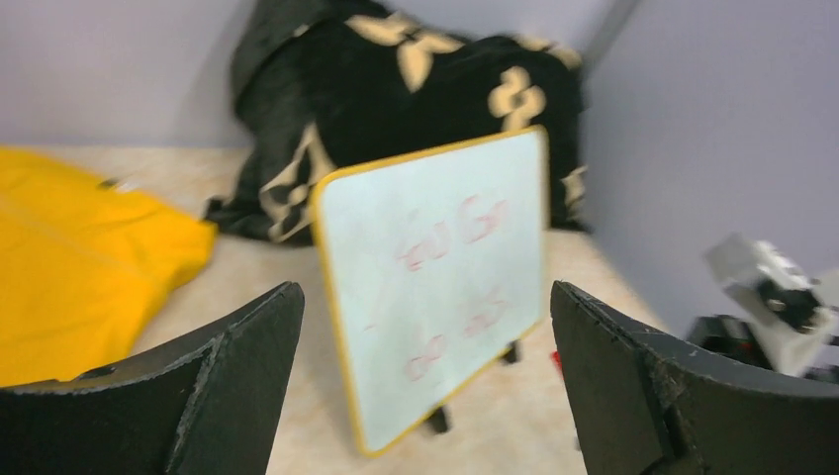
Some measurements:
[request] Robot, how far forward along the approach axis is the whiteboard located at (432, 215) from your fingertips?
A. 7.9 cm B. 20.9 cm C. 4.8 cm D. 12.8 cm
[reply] B
